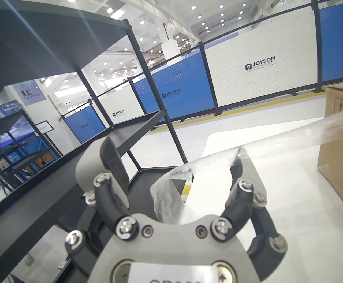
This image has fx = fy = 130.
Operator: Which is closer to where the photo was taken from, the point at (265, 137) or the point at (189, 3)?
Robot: the point at (265, 137)
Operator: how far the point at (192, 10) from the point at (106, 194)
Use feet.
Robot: 18.0 ft
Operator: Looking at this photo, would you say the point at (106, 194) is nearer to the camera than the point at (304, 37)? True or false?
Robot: true
